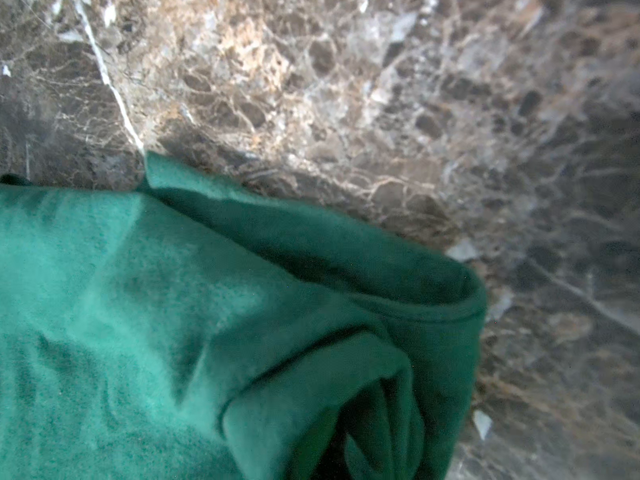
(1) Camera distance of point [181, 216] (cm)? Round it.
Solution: 11 cm
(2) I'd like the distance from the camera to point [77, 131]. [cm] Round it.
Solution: 14 cm
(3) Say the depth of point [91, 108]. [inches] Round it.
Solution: 5 in
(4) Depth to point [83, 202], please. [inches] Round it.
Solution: 5 in
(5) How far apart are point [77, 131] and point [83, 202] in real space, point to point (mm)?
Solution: 47 mm
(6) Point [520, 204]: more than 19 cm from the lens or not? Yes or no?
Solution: no
